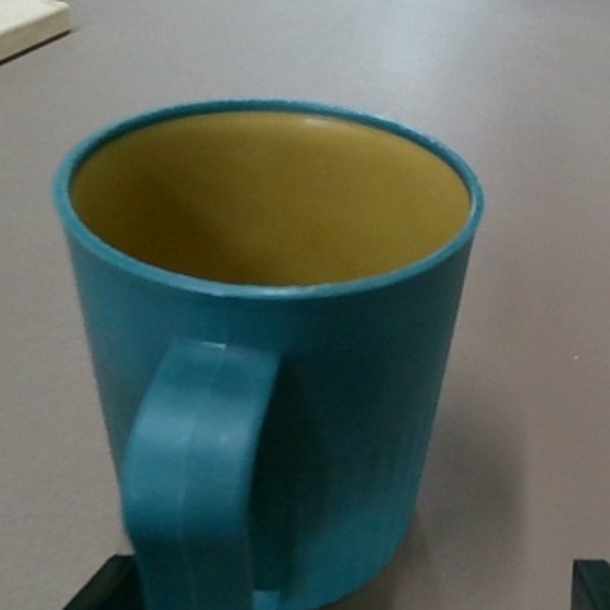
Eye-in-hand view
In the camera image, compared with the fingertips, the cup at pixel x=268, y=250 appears higher.
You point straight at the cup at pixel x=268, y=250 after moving 0.025 m left and 0.073 m up.
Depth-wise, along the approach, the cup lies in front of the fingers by 0.021 m.
